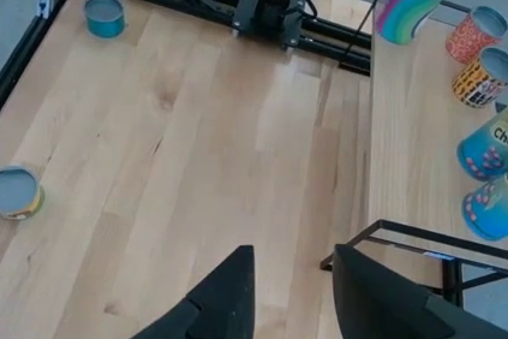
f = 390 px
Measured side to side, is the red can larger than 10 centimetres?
nope

